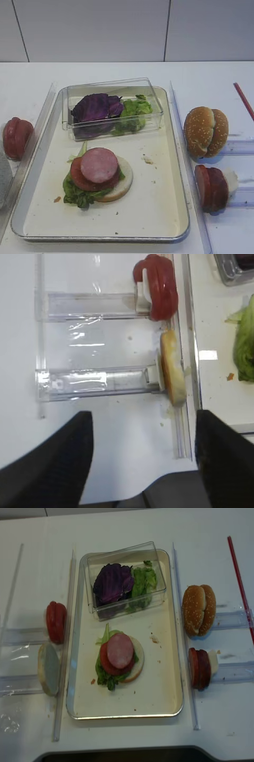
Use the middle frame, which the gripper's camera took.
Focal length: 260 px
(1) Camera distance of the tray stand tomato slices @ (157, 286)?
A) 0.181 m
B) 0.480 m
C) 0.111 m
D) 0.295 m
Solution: D)
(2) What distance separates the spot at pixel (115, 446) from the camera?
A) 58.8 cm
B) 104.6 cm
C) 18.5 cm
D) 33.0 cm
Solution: D)
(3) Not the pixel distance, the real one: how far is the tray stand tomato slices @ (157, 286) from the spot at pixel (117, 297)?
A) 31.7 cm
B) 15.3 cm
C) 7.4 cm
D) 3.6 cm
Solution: C)
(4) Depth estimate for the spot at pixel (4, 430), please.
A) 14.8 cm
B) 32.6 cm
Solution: B)
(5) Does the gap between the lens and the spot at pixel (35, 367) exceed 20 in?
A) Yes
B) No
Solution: B)
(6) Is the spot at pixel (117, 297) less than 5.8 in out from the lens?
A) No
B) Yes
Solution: A)
